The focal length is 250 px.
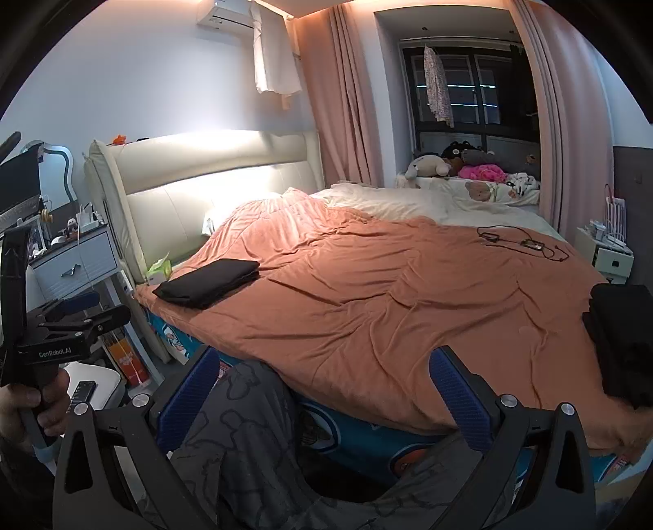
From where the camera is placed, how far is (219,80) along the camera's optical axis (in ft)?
4.122

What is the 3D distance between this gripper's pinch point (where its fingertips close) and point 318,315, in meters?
0.483

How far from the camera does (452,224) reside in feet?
3.863

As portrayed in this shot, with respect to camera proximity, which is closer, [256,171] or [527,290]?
[527,290]

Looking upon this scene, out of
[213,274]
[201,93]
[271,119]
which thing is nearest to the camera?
[213,274]

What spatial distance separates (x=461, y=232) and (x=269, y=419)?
1.066 meters

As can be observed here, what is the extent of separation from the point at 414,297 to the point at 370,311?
5.21 inches

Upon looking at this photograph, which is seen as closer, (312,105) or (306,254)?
(306,254)

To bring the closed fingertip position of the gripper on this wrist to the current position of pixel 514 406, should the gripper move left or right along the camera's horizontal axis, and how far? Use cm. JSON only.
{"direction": "right", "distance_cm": 6.6}

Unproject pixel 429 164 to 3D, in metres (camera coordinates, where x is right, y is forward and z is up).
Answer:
(0.867, 1.774, 0.881)

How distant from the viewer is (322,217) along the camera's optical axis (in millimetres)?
1377

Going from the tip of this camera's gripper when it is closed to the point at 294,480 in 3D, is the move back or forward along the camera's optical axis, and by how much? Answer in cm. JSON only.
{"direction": "forward", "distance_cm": 14.5}

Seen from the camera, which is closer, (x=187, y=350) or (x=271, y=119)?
(x=187, y=350)

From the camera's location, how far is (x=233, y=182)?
140.3 cm

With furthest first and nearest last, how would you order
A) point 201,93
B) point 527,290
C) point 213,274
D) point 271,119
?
point 271,119 → point 201,93 → point 213,274 → point 527,290

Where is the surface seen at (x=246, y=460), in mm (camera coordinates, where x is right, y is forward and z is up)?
(-106, 268, -261)

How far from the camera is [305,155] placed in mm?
2034

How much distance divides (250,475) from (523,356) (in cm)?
53.2

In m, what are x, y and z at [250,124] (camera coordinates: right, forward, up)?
(-0.535, 1.596, 1.110)

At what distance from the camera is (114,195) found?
73.7cm

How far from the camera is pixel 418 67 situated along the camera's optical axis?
2014 millimetres

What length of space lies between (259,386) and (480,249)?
34.81 inches

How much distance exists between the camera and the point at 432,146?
7.895 feet

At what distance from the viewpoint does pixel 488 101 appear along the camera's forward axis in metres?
1.794

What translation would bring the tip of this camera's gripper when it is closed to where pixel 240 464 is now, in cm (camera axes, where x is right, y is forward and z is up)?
(-11.4, 12.9, -22.6)

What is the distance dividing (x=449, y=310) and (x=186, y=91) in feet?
5.828

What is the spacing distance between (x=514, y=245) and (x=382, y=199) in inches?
33.29
